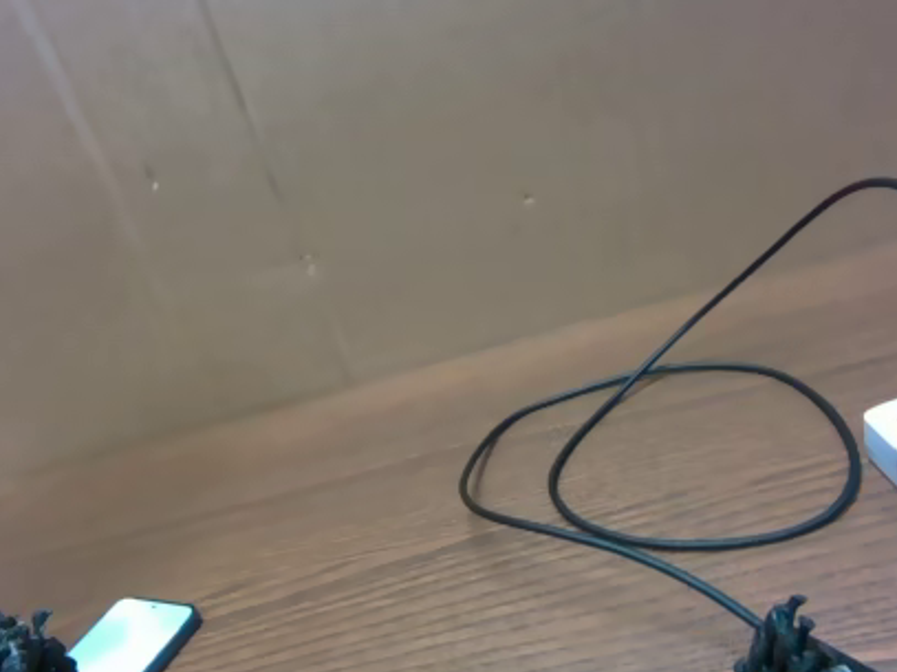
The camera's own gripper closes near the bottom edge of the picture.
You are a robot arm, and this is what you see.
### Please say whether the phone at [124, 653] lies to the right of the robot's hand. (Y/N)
N

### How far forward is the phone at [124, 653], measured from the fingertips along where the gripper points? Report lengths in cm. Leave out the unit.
23.6

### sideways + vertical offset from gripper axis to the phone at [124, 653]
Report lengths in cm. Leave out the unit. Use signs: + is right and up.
[-15.9, -23.3]

